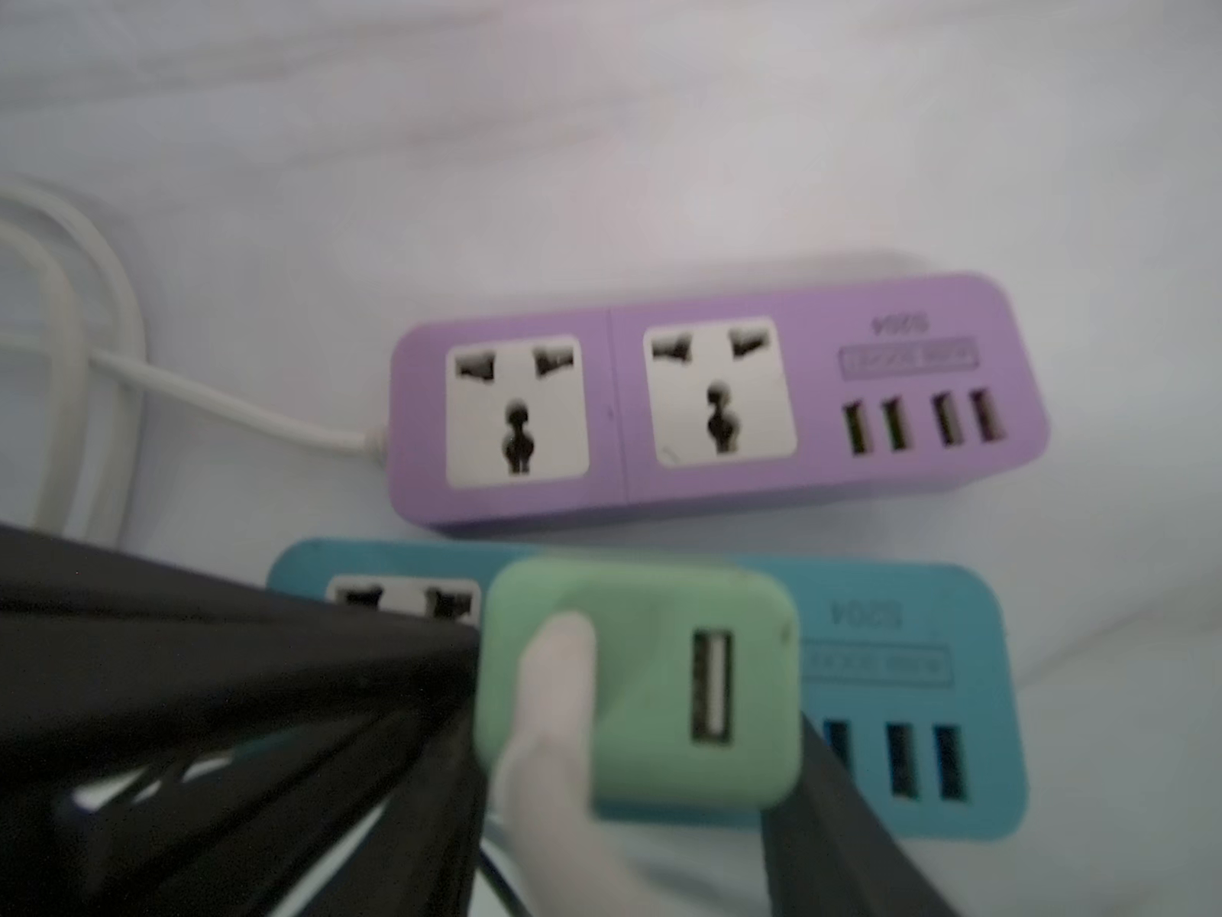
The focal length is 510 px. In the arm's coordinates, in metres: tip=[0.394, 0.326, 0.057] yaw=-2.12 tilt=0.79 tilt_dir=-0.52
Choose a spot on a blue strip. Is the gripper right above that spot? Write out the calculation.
Blue strip: pixel (923, 635)
Spot straight below the gripper: (616, 700)
Offset right in the image ≈ 0.066 m
Offset up in the image ≈ 0.015 m
Image right, in the arm's axes = (cos(yaw), sin(yaw)) = (cos(-2.12), sin(-2.12)) = (-0.522, -0.853)
Image up, in the arm's axes = (-sin(yaw), cos(yaw)) = (0.853, -0.522)
Move = offset right · image right + offset up · image up = 0.066 · (-0.522, -0.853) + 0.015 · (0.853, -0.522) = (-0.022, -0.064) m
Goal = tip + move = (0.394, 0.326) + (-0.022, -0.064) = (0.372, 0.262) m
Length of the move = √((-0.022)² + (-0.064)²) = 0.068 m
Lined up (within 0.02 m)? 0.068 ≥ 0.02, so no
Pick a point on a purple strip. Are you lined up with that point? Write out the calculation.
Purple strip: pixel (717, 406)
Spot straight below the gripper: (616, 700)
Offset right in the image ≈ 0.026 m
Offset up in the image ≈ 0.066 m
Image right, in the arm's axes = (cos(yaw), sin(yaw)) = (cos(-2.12), sin(-2.12)) = (-0.522, -0.853)
Image up, in the arm's axes = (-sin(yaw), cos(yaw)) = (0.853, -0.522)
Move = offset right · image right + offset up · image up = 0.026 · (-0.522, -0.853) + 0.066 · (0.853, -0.522) = (0.043, -0.057) m
Goal = tip + move = (0.394, 0.326) + (0.043, -0.057) = (0.437, 0.269) m
Length of the move = √(0.043² + (-0.057)²) = 0.071 m
Lined up (within 0.02 m)? 0.071 ≥ 0.02, so no
